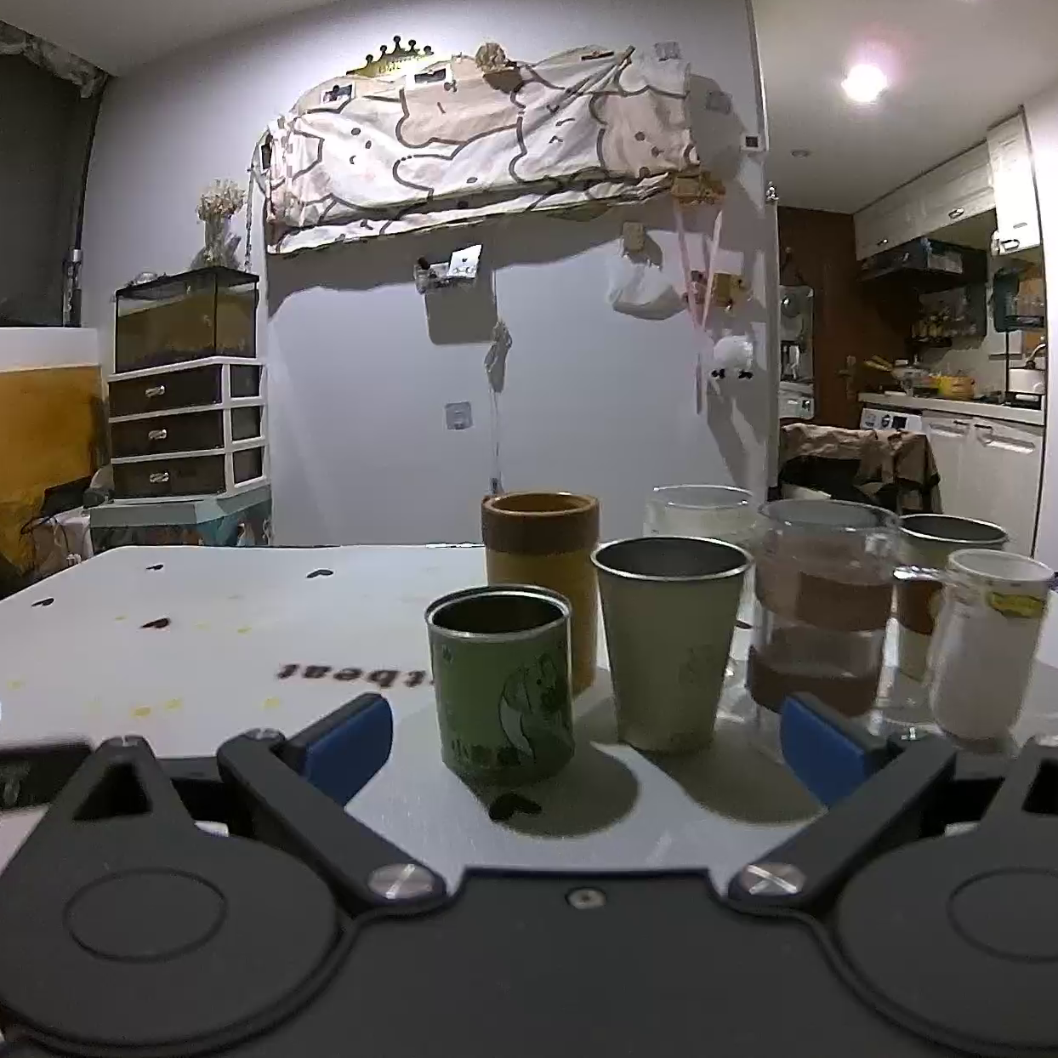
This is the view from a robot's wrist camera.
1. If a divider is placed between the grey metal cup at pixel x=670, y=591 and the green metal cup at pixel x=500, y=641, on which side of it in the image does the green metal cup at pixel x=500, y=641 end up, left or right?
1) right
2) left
2
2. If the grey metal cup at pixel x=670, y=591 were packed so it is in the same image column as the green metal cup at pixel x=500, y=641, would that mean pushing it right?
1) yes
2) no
2
